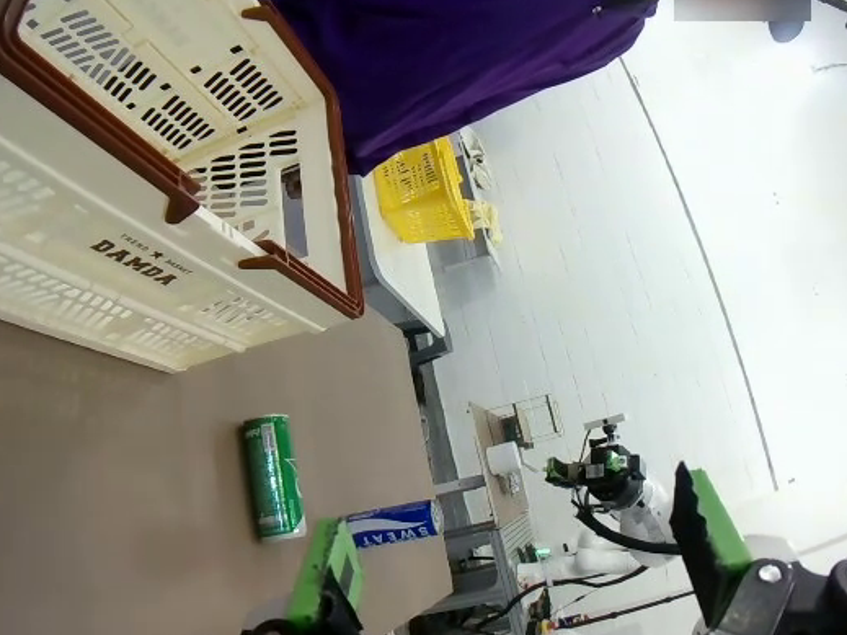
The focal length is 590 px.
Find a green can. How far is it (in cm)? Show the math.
Pixel: (268, 438)
Edges: (264, 417), (282, 537)
Span in the image = √((282 - 264)² + (537 - 417)²) = 121 px
True span ≈ 12.8 cm
Distance = focal length · true span / span in the image = 590 · 12.8 / 121 = 62.4 cm
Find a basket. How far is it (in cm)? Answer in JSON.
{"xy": [425, 208], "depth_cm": 143.9}
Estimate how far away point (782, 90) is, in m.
4.046
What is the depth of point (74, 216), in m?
0.250
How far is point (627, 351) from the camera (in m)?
4.315
